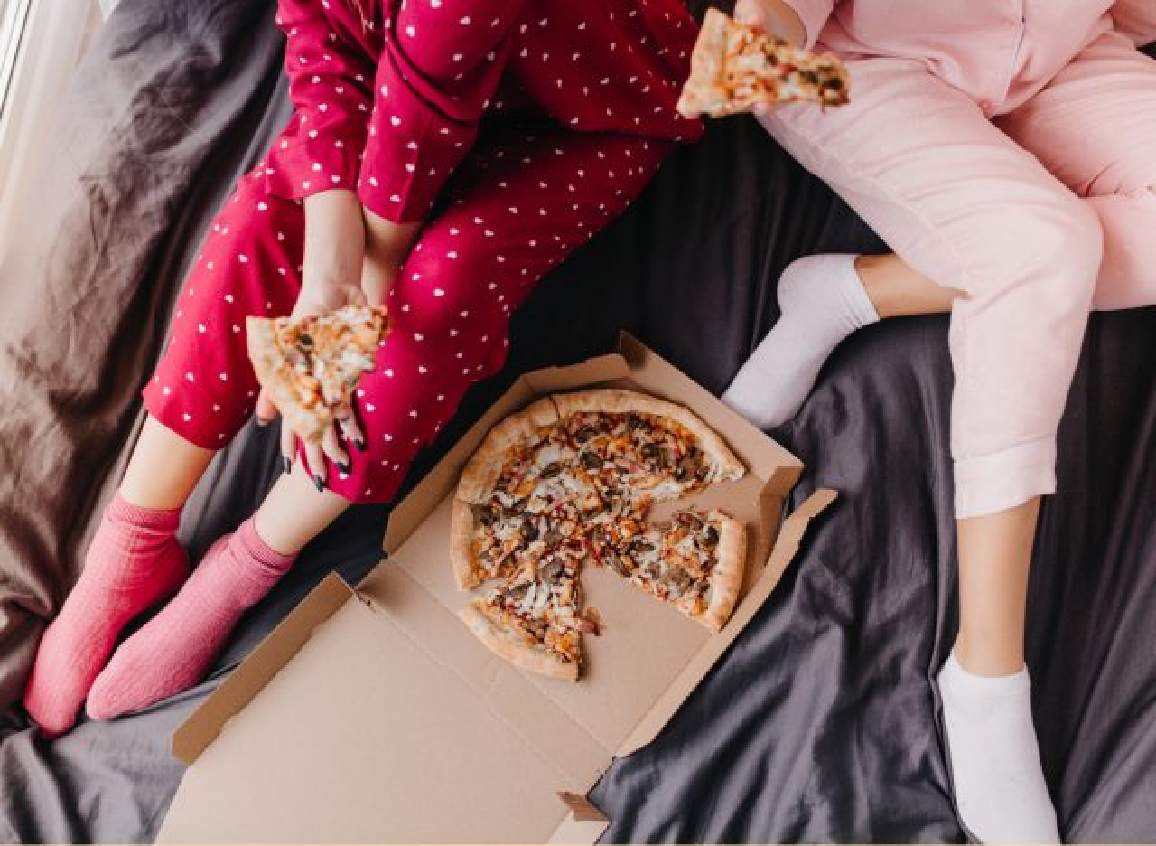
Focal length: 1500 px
**I need the width of the pizza located at x=591, y=516. A rough figure will do.**
Around 0.3 m.

**How far away from the viewer does the pizza located at x=591, y=516 sit? A rough figure will do.**
Around 1.4 m.

